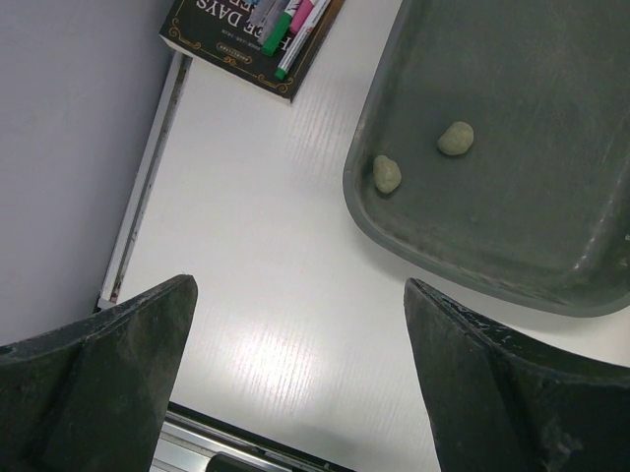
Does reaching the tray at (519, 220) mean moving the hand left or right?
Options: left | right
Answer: right
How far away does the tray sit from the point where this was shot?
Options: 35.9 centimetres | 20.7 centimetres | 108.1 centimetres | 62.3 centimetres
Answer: 35.9 centimetres
